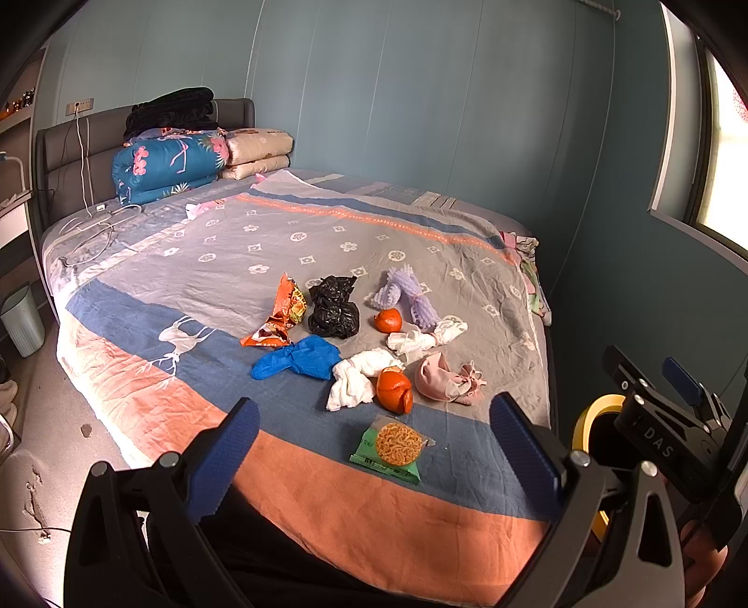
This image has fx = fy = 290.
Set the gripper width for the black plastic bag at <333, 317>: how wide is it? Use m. 0.072 m.
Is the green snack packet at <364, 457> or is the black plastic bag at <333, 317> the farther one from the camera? The black plastic bag.
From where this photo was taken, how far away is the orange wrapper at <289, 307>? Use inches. 17.7 in.
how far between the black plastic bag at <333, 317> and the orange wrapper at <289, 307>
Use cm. 7.5 cm.
